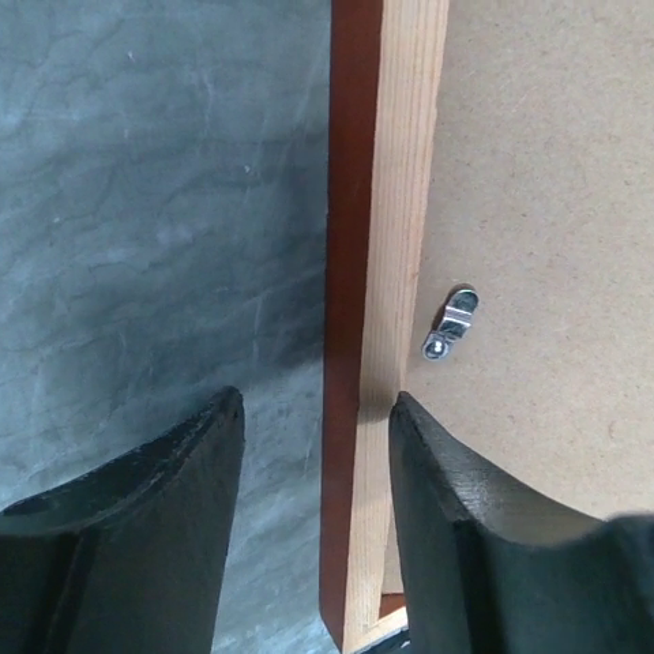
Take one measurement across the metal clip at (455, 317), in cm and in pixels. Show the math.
Real size ~ 2.3 cm
Edges: (432, 360), (471, 288)
Size in pixels = sqrt((471 - 432)**2 + (360 - 288)**2) = 82 px
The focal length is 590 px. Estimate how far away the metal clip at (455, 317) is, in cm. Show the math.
Depth = focal length * real size / size in pixels = 590 * 2.3 / 82 = 16.5 cm
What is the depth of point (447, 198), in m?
0.146
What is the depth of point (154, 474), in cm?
8.8
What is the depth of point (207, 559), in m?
0.105
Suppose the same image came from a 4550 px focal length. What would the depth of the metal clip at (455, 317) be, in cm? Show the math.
Depth = focal length * real size / size in pixels = 4550 * 2.3 / 82 = 127.6 cm
